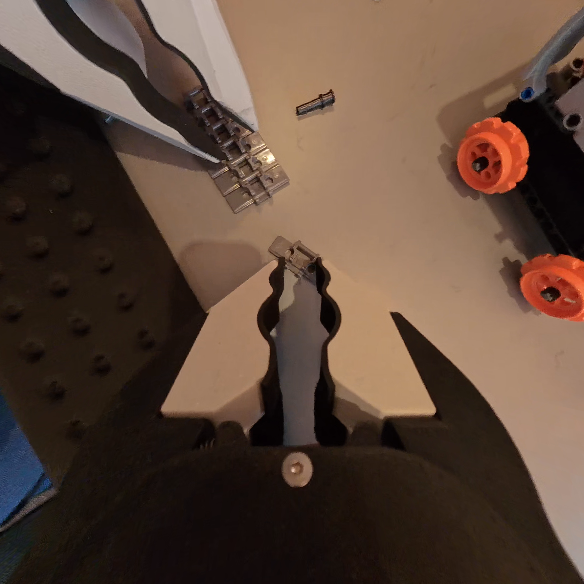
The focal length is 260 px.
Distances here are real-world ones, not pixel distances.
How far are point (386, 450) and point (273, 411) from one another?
0.352 ft

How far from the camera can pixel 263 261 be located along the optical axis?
15.8 centimetres

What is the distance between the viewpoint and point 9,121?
5.36 inches

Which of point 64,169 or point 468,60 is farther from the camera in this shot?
point 468,60

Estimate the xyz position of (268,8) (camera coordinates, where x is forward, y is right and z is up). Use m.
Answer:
(0.165, -0.014, 0.180)

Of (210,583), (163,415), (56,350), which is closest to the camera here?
(210,583)

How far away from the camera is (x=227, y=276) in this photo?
0.513 feet

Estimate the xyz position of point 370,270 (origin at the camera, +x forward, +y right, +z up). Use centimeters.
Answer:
(15.9, 4.8, 1.3)

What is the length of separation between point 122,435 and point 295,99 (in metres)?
0.187

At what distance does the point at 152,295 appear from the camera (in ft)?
0.444

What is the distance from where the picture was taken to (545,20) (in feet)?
0.553

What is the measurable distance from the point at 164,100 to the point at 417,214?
148mm

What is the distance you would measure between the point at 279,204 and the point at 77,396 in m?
0.143

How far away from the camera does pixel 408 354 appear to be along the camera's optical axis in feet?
0.255

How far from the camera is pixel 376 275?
6.25 inches

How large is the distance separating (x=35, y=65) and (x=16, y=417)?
15.0 cm

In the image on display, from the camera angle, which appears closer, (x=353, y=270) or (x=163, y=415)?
(x=163, y=415)

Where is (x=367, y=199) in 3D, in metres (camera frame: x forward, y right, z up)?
(0.161, 0.047, 0.057)

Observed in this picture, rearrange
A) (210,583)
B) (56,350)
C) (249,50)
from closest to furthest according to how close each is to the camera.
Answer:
(210,583) < (56,350) < (249,50)

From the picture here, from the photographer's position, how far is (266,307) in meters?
0.099

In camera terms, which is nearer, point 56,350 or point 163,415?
point 163,415

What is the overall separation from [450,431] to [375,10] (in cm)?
24.0

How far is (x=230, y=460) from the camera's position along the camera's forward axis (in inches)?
2.03
